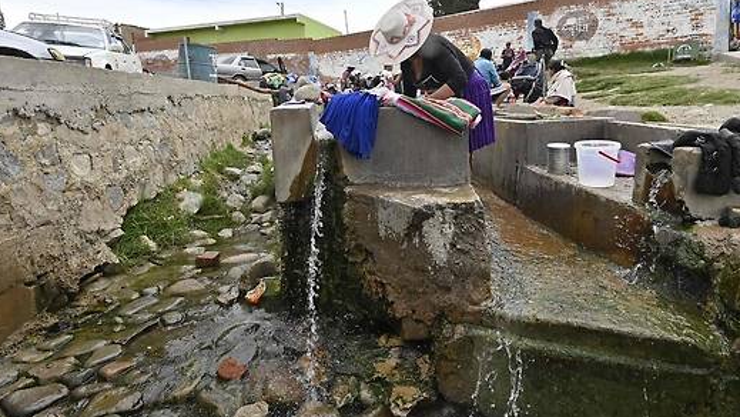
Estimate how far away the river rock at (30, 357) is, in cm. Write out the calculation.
Edges: (12, 358), (52, 354)
True size ≈ 26.3 cm
Size in pixels = sqrt((52 - 12)^2 + (358 - 354)^2) = 40 px
Focal length ≈ 510 px
Distance = focal length * true size / size in pixels = 510 * 26.3 / 40 = 335.3 cm
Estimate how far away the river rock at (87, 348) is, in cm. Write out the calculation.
Edges: (63, 355), (106, 340)
True size ≈ 30.7 cm
Size in pixels = sqrt((106 - 63)^2 + (355 - 340)^2) = 46 px
Distance = focal length * true size / size in pixels = 510 * 30.7 / 46 = 340.4 cm
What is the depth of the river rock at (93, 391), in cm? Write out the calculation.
Edges: (69, 395), (113, 384)
True size ≈ 26.8 cm
Size in pixels = sqrt((113 - 69)^2 + (395 - 384)^2) = 45 px
Distance = focal length * true size / size in pixels = 510 * 26.8 / 45 = 303.7 cm
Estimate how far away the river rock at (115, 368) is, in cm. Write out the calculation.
Edges: (100, 376), (136, 358)
True size ≈ 26.0 cm
Size in pixels = sqrt((136 - 100)^2 + (376 - 358)^2) = 40 px
Distance = focal length * true size / size in pixels = 510 * 26.0 / 40 = 331.5 cm
